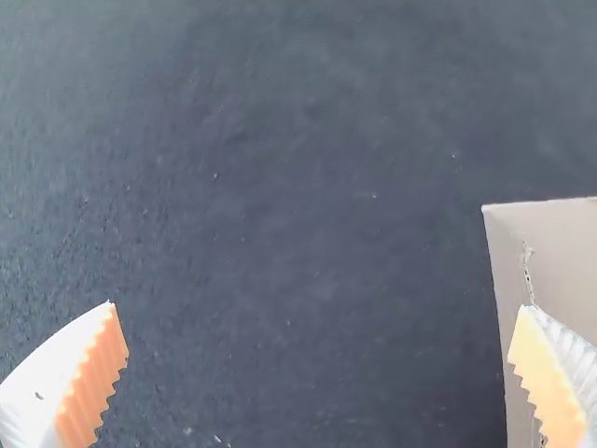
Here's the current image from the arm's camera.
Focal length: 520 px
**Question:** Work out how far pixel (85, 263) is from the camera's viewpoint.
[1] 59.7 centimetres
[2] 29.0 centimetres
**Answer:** [2]

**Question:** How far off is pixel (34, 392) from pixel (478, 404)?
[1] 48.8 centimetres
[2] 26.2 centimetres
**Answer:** [2]

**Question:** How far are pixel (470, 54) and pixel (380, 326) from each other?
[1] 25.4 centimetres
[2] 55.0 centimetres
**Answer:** [1]

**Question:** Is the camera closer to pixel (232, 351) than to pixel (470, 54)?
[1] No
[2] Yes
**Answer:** [2]

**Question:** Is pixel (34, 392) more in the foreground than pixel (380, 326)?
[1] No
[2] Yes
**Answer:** [2]

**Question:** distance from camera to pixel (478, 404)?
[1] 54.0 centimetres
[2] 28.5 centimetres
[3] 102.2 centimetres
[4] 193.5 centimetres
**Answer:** [2]

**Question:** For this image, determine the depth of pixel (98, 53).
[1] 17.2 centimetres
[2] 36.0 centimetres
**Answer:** [2]

